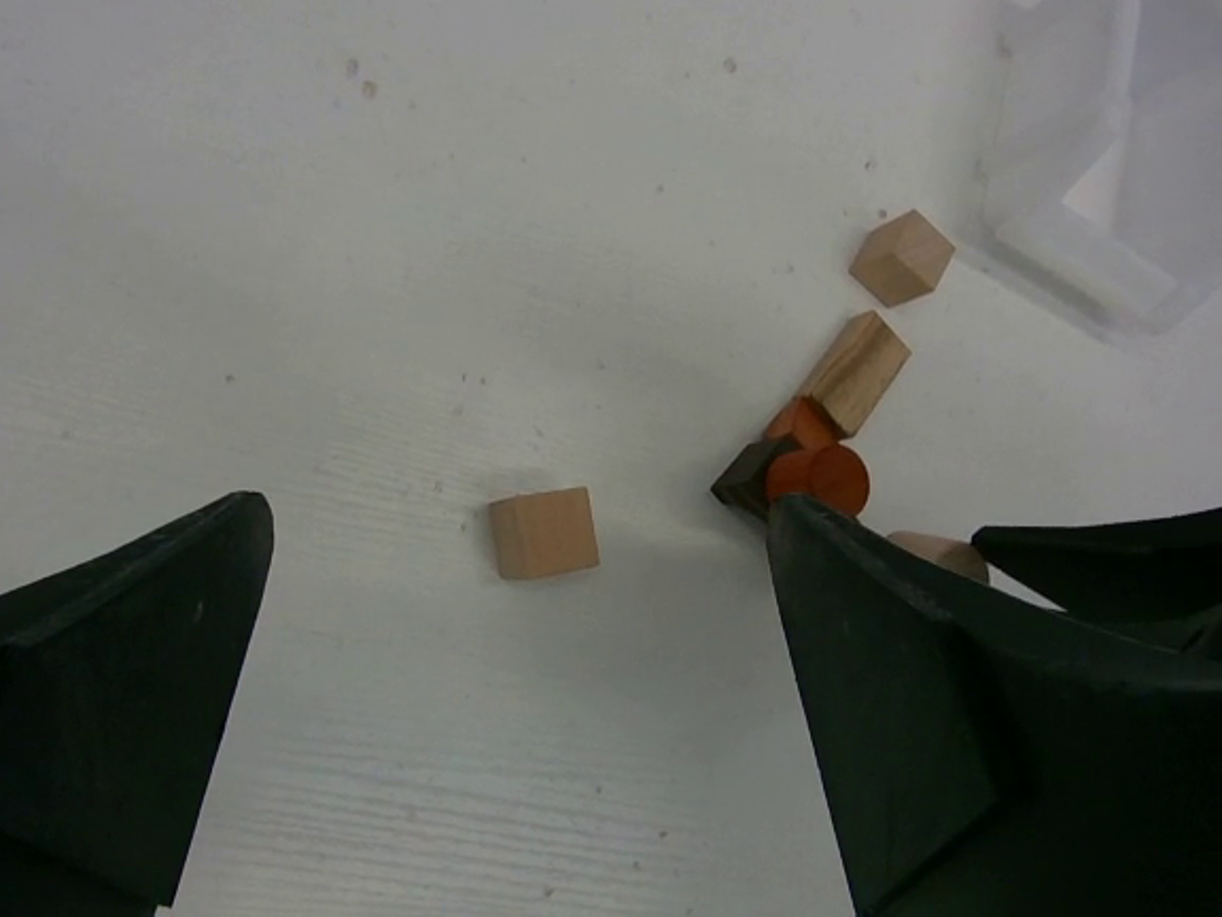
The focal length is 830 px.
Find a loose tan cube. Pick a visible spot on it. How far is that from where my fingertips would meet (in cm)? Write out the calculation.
Where the fingertips would meet: at (510, 551), depth ≈ 14.8 cm
Loose tan cube: at (544, 531), depth ≈ 30.1 cm
Ahead = object depth − fingertip depth = 30.1 − 14.8 = 15.3 cm
Right of the fingertips ≈ 0.4 cm
Down from the fingertips ≈ 1.8 cm
Straight-line distance = √(ahead² + right² + down²) = √(15.3² + 0.4² + 1.8²) = 15.4 cm
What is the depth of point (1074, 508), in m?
0.440
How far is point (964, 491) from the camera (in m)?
0.414
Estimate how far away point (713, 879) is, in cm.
33.1
